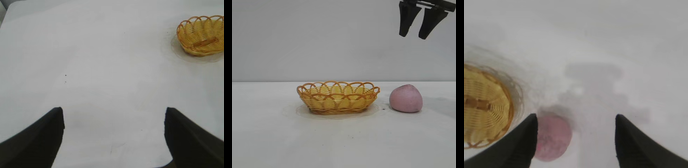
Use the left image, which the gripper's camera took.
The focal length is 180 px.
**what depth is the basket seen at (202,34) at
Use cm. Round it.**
47 cm

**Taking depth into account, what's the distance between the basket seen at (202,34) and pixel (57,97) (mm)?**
389 mm

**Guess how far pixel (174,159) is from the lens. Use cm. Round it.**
11 cm

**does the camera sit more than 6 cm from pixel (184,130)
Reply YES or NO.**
YES

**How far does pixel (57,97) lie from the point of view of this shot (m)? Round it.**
0.39 m

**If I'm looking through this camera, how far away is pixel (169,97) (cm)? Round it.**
39 cm

